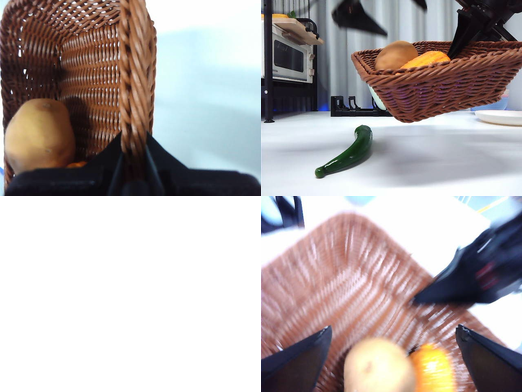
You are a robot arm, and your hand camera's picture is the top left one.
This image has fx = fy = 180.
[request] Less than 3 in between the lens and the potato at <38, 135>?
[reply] No
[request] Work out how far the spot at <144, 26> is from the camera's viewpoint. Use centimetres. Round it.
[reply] 10 cm
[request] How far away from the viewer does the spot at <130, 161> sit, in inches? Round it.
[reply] 4 in
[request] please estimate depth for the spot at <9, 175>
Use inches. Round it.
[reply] 8 in
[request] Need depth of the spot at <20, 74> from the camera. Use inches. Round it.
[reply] 9 in
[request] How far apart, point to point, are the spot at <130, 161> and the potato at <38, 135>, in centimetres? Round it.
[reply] 11 cm
